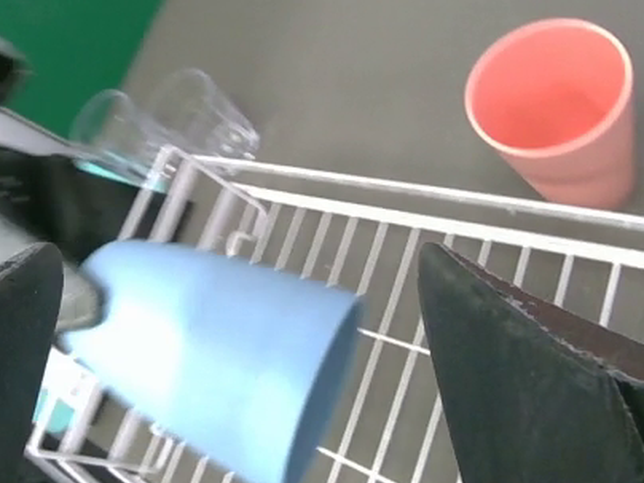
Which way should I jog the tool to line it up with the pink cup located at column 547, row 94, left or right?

I'd say right.

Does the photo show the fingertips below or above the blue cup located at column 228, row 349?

The fingertips appear above the blue cup located at column 228, row 349 in the photo.

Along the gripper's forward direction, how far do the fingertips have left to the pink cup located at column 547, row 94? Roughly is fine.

Still 22 centimetres.

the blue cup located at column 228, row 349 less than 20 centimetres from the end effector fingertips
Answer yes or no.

yes

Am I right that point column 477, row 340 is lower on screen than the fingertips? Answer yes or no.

Yes.

